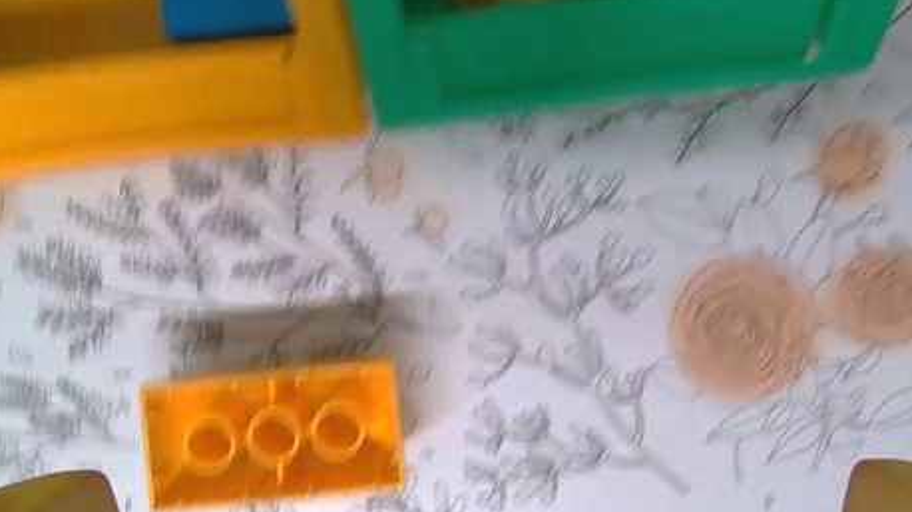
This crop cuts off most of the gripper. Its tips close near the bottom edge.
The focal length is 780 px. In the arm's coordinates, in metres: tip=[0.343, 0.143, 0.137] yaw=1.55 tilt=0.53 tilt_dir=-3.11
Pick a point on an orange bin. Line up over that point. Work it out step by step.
Orange bin: pixel (90, 122)
Spot straight below the gripper: (492, 381)
Error right in the image ≈ -0.091 m
Error up in the image ≈ 0.065 m
Image right, in the arm's axes = (cos(yaw), sin(yaw)) = (cos(1.55), sin(1.55)) = (0.021, 1.000)
Image up, in the arm's axes = (-sin(yaw), cos(yaw)) = (-1.000, 0.021)
Move = error right × image right + error up × image up = -0.091 × (0.021, 1.000) + 0.065 × (-1.000, 0.021) = (-0.067, -0.090) m
Target = tip + move = (0.343, 0.143) + (-0.067, -0.090) = (0.276, 0.053) m
Length of the move = √((-0.067)² + (-0.090)²) = 0.112 m
Already lined up (within 0.02 m)? 0.112 ≥ 0.02, so no
